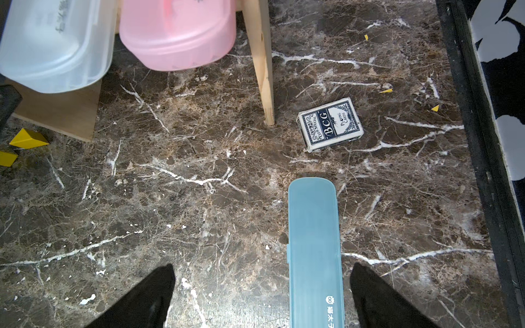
width of the card box at pixel (329,123): 9.3 centimetres.
